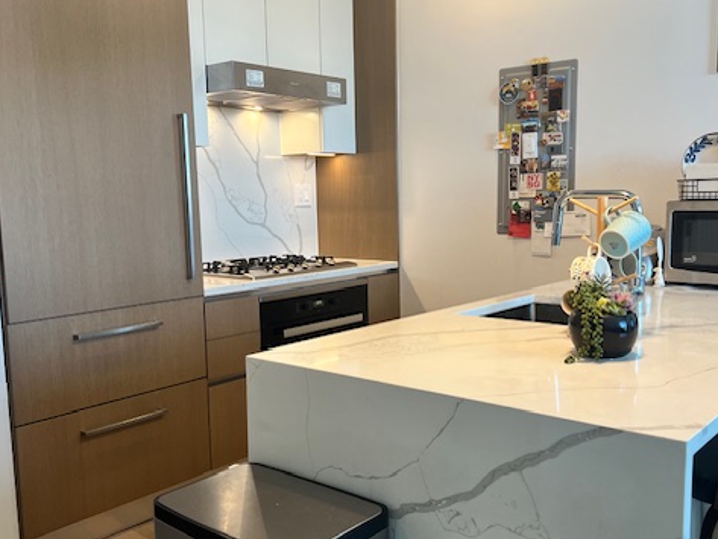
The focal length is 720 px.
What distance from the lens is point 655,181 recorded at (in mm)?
3190

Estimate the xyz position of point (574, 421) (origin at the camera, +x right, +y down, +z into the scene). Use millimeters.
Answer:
(360, 254, 1207)

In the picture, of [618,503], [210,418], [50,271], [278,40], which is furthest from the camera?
[278,40]

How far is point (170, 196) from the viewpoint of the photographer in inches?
114

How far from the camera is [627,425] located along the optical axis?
3.81 ft

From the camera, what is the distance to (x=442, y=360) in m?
1.63

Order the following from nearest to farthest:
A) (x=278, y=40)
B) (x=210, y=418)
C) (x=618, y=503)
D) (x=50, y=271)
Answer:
1. (x=618, y=503)
2. (x=50, y=271)
3. (x=210, y=418)
4. (x=278, y=40)

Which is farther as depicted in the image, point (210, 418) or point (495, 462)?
point (210, 418)

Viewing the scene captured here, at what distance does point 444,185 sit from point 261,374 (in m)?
2.36

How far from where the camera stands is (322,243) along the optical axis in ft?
14.3

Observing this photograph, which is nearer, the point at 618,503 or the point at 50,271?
the point at 618,503

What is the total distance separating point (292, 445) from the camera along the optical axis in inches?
65.7

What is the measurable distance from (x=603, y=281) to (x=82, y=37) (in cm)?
197

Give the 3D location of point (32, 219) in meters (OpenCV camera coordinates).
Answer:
(-1.11, -0.17, 2.44)

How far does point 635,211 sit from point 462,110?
183 cm

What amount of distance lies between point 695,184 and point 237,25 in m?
2.12

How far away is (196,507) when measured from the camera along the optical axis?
1474 millimetres

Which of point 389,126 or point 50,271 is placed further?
point 389,126

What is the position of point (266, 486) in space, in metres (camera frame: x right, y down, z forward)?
(-0.20, 0.48, 1.58)

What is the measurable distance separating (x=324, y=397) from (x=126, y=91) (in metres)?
1.68

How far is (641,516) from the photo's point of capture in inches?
45.3

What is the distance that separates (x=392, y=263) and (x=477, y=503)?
2697 millimetres

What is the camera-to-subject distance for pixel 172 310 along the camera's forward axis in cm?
289
